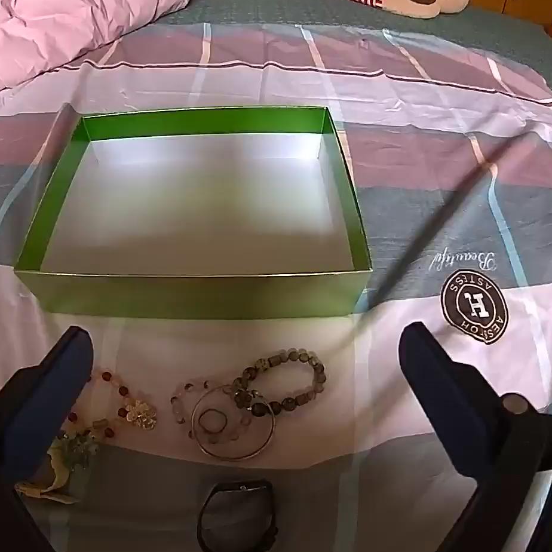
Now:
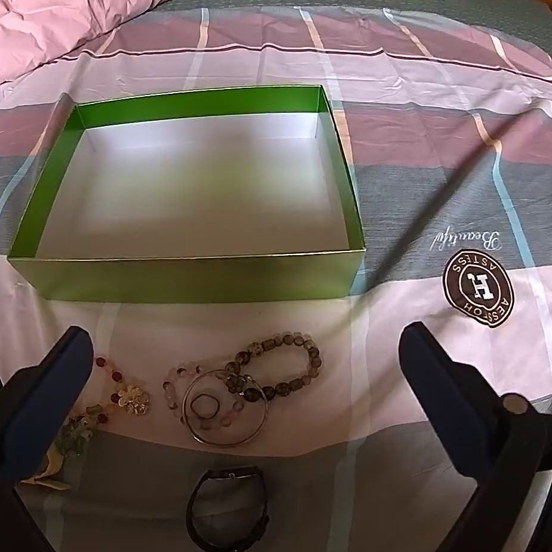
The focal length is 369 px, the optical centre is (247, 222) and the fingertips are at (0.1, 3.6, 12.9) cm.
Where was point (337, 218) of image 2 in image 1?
[342, 238]
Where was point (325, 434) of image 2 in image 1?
[331, 446]
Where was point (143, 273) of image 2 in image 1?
[152, 290]
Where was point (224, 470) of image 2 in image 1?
[233, 483]
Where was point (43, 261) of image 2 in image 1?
[50, 274]
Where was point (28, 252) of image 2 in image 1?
[34, 264]
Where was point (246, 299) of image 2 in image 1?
[252, 315]
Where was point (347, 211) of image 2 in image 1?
[351, 232]
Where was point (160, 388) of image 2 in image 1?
[167, 403]
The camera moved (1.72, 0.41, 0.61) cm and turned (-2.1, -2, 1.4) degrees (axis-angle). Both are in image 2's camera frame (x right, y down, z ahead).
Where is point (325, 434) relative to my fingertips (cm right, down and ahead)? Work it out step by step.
In image 1: (331, 446)
Lens distortion: too large to triangulate
Depth ≈ 22.7 cm
Right of the camera ≈ 5.6 cm
Down from the camera ≈ 15.1 cm
From the fingertips = (right, down, depth) − fingertips = (5.6, 15.1, 22.7) − (0.1, 3.6, 12.9) = (5.5, 11.5, 9.8) cm
Between the fingers? no
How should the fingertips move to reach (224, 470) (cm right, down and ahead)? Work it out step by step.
In image 1: (233, 483)
Lens distortion: too large to triangulate
Depth ≈ 19.5 cm
Right of the camera ≈ -1.5 cm
Down from the camera ≈ 15.7 cm
From the fingertips = (right, down, depth) − fingertips = (-1.5, 15.7, 19.5) − (0.1, 3.6, 12.9) = (-1.6, 12.1, 6.6) cm
Between the fingers? no
